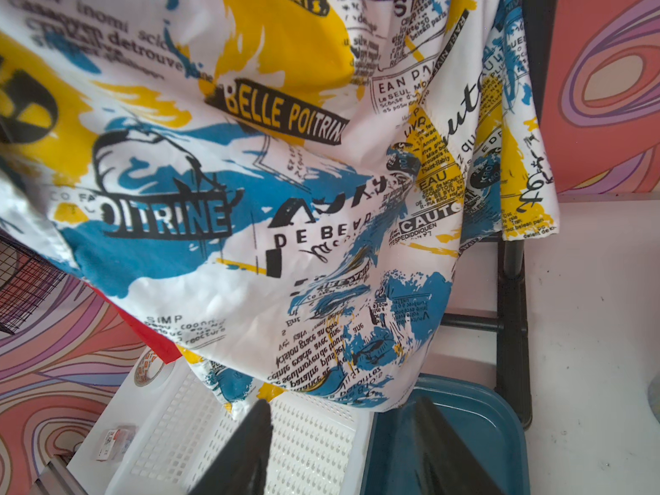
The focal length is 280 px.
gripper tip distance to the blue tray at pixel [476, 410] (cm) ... 36
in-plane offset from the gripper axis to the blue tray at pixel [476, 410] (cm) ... right: 18, down: 25
